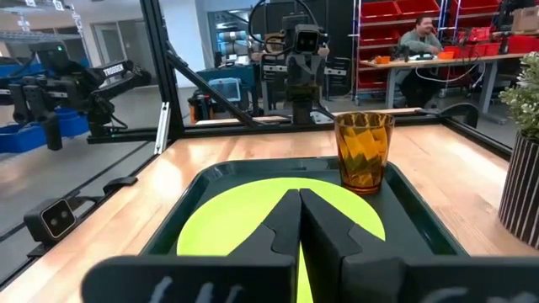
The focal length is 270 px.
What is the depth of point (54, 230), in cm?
36.0
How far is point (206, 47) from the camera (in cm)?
407.9
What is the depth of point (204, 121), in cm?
84.3
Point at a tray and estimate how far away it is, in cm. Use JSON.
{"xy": [416, 231], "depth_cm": 32.8}
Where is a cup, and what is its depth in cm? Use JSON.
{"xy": [364, 129], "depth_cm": 37.8}
